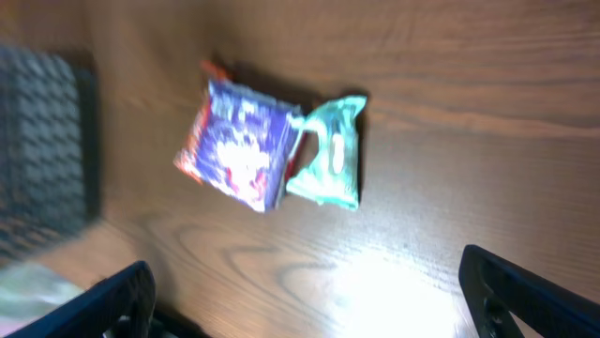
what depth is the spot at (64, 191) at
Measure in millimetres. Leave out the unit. 550
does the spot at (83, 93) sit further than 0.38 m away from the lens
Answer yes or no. yes
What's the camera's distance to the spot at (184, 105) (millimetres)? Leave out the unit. 473
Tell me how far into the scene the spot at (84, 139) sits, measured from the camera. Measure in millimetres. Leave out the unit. 567
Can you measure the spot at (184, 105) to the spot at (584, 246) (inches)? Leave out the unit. 19.8
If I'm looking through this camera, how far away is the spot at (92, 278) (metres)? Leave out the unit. 0.690
